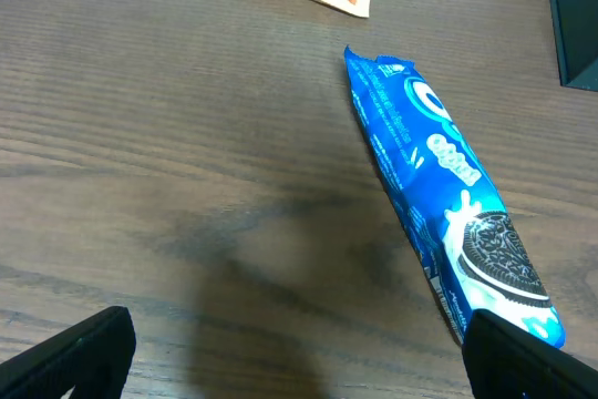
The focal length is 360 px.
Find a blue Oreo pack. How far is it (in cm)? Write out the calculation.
Position in the image: (444, 197)
Endpoints: (402, 223), (490, 180)
Size in pixels = sqrt((490 - 402)^2 + (223 - 180)^2) = 98 px
Physical size ≈ 4.8 cm
Distance from the camera = focal length * physical size / size in pixels = 360 * 4.8 / 98 = 17.6 cm
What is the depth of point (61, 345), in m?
0.07
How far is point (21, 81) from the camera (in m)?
0.23
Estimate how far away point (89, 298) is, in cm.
18.4
